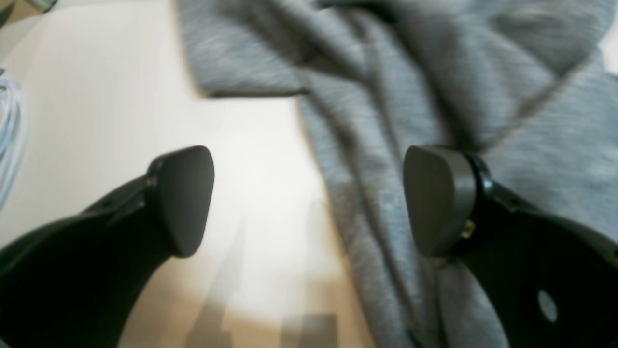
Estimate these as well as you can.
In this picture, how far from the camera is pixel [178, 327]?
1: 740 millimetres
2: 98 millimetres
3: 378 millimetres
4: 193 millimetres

4

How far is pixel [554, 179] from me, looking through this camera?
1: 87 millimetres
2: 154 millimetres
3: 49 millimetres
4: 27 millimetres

2

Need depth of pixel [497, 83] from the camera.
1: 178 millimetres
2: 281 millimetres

1

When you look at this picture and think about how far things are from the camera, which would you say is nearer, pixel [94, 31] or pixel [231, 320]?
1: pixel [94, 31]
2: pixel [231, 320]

2

